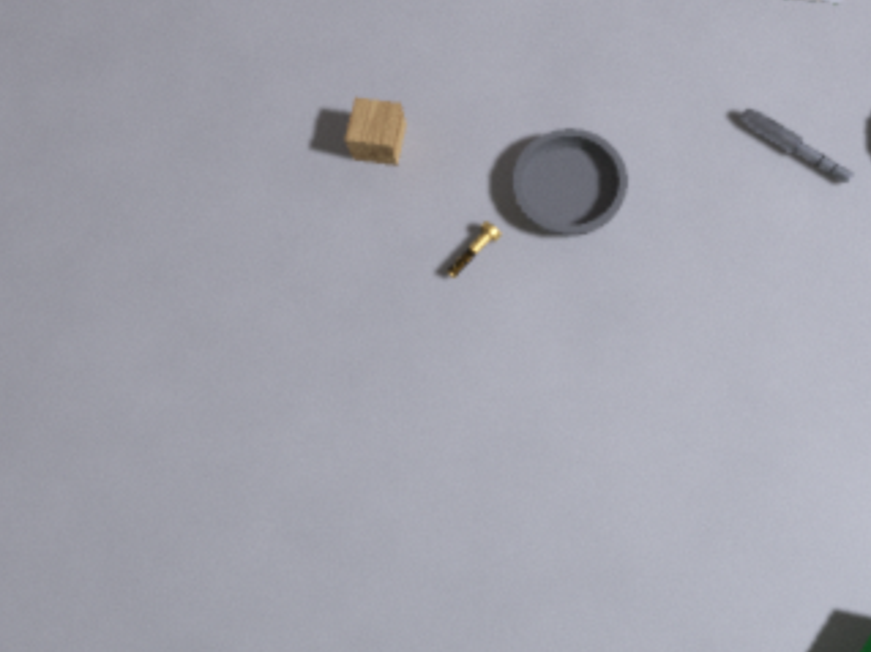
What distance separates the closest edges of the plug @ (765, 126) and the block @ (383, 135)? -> About 175 mm.
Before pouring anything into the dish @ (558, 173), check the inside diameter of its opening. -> About 49 mm.
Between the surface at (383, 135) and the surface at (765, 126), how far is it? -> About 196 mm.
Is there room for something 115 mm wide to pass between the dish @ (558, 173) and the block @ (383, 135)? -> No.
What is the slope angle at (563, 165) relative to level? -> About 1°.
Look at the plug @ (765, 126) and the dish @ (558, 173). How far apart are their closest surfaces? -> About 68 mm.
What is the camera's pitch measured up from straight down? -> About 15°.
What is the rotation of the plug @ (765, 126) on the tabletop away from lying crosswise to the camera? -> About 39°.
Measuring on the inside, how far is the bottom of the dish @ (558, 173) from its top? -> About 10 mm.
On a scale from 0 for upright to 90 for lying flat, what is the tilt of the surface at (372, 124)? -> About 90°.
